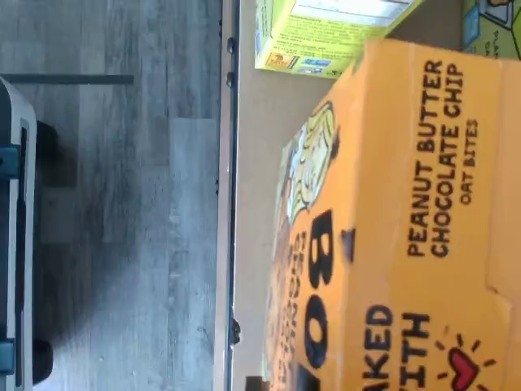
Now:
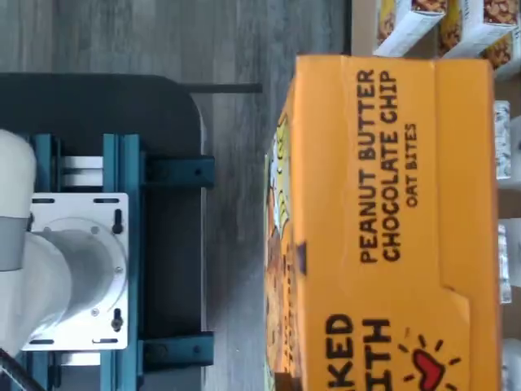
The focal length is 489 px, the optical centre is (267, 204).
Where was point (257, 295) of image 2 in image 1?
[124, 299]
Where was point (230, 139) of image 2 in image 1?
[98, 133]
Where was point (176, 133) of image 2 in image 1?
out of view
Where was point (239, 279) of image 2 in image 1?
[105, 283]
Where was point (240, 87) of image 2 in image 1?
[109, 78]
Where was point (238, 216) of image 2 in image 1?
[105, 215]
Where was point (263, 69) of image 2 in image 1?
[134, 60]
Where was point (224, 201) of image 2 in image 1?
[89, 199]
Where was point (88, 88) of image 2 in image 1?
out of view
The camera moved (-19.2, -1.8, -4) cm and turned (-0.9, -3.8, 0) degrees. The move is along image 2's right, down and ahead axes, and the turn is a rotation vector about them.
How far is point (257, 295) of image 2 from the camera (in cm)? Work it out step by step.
Match in image 1: (124, 299)
Lens distortion: small
Without the rotation = (124, 299) rotated by (0.9, 3.8, 0) degrees = (159, 290)
Disparity in x = 159 − 257 = -98 px
Pixels from centre = 159 − 267 = -108 px
Depth = (focal length × move right − pixels from centre × move ahead) ÷ disparity = (489 × (-19.2) − (-108) × (-4)) ÷ (-98) = (-9388.8 − 432) ÷ (-98) = -9820.8 ÷ (-98) = 100.2 cm
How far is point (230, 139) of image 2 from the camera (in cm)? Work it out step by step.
Match in image 1: (98, 133)
Lens distortion: small
Without the rotation = (98, 133) rotated by (0.9, 3.8, 0) degrees = (133, 127)
Disparity in x = 133 − 230 = -97 px
Pixels from centre = 133 − 267 = -134 px
Depth = (focal length × move right − pixels from centre × move ahead) ÷ disparity = (489 × (-19.2) − (-134) × (-4)) ÷ (-97) = (-9388.8 − 536) ÷ (-97) = -9924.8 ÷ (-97) = 102.3 cm
